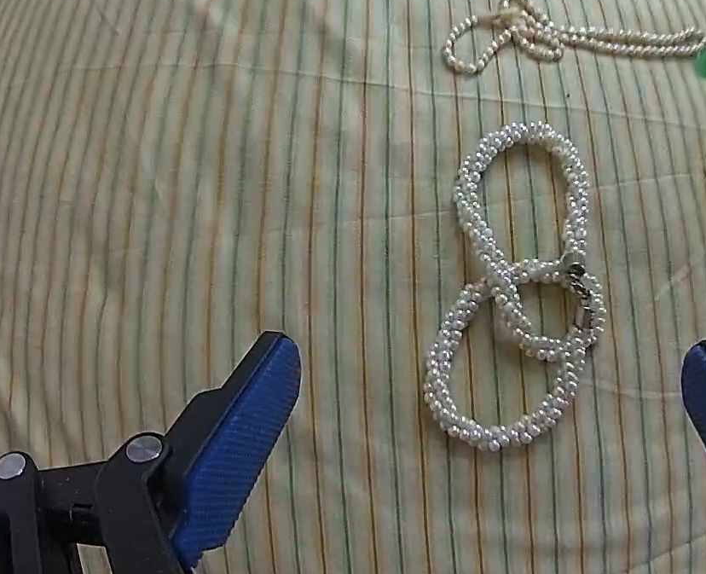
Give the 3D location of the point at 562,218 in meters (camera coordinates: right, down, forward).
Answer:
(0.079, -0.025, 0.188)

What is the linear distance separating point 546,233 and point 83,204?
0.184 m

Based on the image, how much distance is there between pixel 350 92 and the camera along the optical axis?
7.77 inches

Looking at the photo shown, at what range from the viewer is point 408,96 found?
197mm

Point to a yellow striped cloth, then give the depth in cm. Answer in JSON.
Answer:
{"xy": [143, 173], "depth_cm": 19.4}

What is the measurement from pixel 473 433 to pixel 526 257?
0.068 metres

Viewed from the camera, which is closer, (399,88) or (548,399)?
(548,399)

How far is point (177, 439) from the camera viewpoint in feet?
0.279

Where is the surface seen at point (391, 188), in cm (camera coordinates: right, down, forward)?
(1.4, -3.6, 19.1)

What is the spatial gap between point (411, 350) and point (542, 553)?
0.298ft

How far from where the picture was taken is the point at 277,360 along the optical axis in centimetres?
11.0

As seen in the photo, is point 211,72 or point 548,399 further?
point 211,72

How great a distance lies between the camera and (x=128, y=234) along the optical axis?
7.52 inches

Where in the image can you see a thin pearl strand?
(570, 37)

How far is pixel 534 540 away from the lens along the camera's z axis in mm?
170

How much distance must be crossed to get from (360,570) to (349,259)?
0.113 metres

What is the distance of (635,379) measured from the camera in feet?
0.579

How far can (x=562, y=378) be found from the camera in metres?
0.173

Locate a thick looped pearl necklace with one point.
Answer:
(518, 292)
